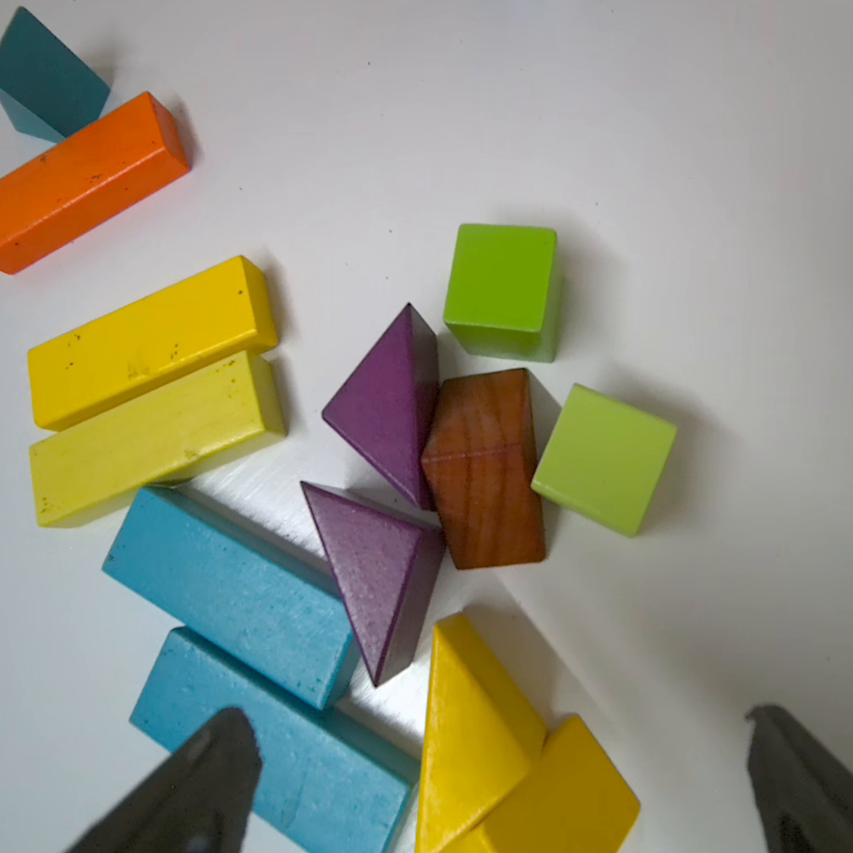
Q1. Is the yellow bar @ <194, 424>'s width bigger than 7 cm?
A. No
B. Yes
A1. A.

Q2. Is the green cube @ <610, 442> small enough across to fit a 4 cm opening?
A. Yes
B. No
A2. A.

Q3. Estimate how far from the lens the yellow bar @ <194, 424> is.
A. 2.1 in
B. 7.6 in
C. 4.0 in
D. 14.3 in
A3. B.

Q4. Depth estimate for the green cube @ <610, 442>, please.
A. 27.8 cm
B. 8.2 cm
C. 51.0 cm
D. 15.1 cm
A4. D.

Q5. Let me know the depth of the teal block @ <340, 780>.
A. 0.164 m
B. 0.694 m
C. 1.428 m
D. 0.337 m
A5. A.

